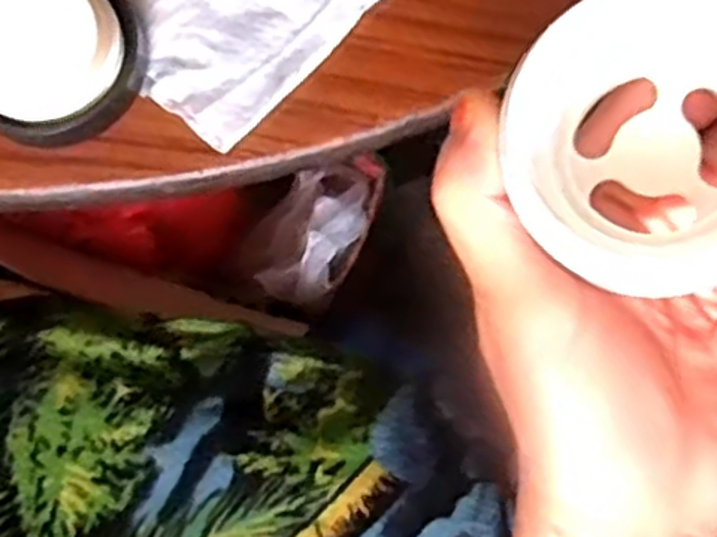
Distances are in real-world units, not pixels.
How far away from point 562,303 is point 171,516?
1.379 feet

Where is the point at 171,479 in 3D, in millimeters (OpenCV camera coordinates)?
(-115, 131, 559)

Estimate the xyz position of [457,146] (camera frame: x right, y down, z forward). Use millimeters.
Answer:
(23, -27, 200)

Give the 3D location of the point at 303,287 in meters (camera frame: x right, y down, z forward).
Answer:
(-0.039, 0.014, 0.664)

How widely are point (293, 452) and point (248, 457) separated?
28 mm

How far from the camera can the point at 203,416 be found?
56.8cm

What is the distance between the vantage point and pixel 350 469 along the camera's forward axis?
1.846 feet

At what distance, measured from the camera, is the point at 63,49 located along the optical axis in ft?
1.016

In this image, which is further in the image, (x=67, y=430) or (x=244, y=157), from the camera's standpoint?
(x=67, y=430)

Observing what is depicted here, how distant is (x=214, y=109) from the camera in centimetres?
31.9

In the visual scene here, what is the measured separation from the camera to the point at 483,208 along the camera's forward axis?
19.7 cm

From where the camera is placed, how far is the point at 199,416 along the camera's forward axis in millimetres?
568

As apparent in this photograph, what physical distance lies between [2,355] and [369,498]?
0.813 feet

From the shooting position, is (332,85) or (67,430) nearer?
(332,85)

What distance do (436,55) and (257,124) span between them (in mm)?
71

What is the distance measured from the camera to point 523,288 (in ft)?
0.640

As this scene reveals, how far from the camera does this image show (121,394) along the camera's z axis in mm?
571

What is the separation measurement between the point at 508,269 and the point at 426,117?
0.140 m

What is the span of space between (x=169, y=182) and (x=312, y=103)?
0.059m

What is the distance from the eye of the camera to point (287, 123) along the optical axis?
323mm
